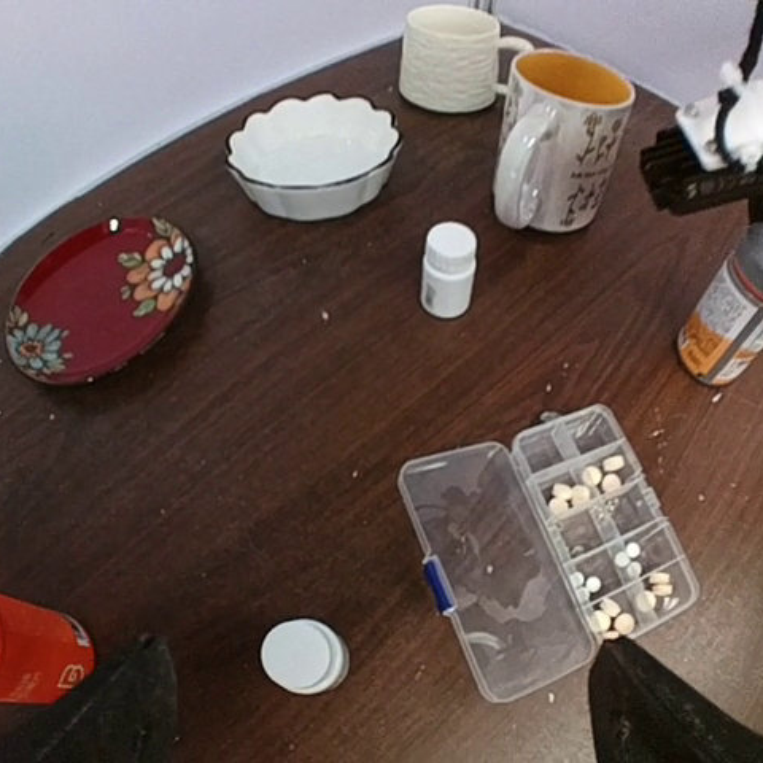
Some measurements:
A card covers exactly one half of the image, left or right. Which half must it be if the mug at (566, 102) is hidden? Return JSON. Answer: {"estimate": "right"}
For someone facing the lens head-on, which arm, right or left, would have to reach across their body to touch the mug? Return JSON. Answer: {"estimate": "right"}
